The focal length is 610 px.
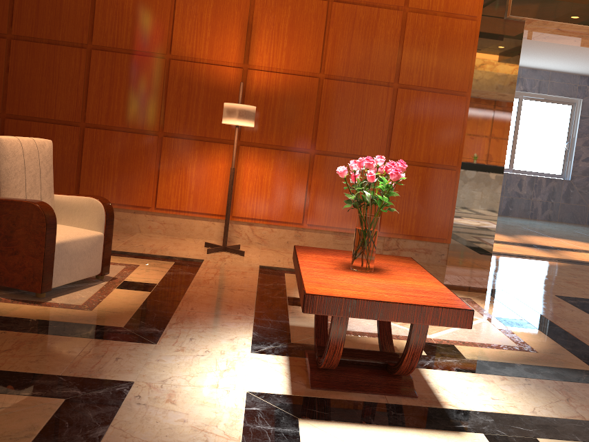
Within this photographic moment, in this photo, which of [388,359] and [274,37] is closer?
[388,359]

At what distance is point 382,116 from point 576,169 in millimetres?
9653

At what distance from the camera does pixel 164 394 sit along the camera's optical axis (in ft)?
8.84

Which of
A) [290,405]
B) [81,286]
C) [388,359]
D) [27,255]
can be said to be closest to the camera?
[290,405]

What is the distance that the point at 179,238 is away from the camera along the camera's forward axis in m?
6.49

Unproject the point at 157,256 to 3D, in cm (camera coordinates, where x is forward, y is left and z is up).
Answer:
(548, 121, -31)

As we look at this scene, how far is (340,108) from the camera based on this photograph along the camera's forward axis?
6.41 meters

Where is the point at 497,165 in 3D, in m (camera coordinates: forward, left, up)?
(6.59, -2.22, 0.61)

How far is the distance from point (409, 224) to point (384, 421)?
411 centimetres

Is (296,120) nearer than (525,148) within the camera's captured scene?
Yes

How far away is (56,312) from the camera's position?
3640 mm

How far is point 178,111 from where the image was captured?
635 cm

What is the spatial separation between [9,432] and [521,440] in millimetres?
2026

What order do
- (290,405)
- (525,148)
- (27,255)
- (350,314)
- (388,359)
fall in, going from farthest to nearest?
1. (525,148)
2. (27,255)
3. (388,359)
4. (290,405)
5. (350,314)

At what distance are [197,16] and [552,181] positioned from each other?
35.3ft

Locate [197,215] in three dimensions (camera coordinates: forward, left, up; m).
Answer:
(6.52, 1.03, 0.06)

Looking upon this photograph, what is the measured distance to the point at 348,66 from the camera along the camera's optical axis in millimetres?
6348

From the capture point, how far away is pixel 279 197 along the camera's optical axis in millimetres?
6509

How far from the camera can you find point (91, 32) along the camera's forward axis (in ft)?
20.4

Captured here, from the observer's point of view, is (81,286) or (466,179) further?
(466,179)

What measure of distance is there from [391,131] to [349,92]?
62 centimetres

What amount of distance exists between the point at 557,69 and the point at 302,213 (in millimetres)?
9753

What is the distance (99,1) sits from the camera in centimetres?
617
